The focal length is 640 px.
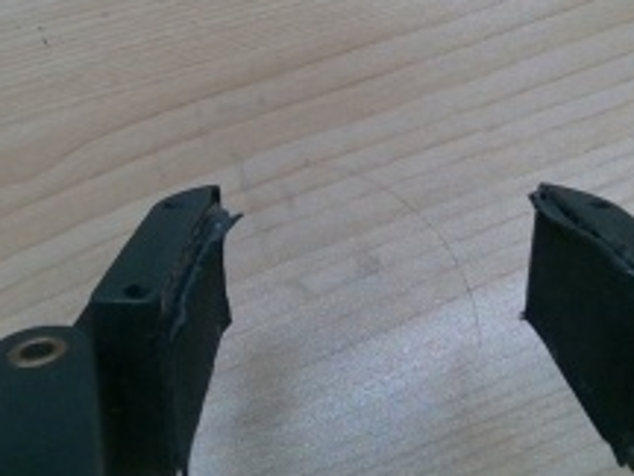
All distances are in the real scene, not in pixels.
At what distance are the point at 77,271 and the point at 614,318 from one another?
0.116 m

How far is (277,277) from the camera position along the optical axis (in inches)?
5.74

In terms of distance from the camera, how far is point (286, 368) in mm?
137

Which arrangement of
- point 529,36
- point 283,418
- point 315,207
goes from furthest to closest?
1. point 529,36
2. point 315,207
3. point 283,418

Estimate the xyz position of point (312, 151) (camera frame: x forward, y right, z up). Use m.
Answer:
(0.160, -0.001, 0.022)

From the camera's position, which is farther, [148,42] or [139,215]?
[148,42]

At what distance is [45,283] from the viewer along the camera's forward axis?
14.7cm

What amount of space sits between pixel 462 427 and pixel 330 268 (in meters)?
0.043

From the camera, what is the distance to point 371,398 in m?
0.133

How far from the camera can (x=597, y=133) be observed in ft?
0.522

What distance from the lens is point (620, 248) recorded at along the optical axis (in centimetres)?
7.7

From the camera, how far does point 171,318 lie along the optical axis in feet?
0.251

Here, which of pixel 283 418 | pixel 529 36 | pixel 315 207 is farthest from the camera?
pixel 529 36

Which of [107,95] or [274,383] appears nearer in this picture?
[274,383]

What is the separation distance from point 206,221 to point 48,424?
1.68 inches

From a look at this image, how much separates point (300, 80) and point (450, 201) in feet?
0.172

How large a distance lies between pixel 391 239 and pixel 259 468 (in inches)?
2.25

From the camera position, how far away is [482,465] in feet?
0.416

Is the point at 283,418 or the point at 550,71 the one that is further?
the point at 550,71

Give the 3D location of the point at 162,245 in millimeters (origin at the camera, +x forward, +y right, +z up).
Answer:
(84, -20, -1)

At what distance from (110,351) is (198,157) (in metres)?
0.094

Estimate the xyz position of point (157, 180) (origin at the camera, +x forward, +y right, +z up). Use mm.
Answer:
(158, -40, 14)

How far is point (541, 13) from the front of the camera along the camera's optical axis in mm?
177
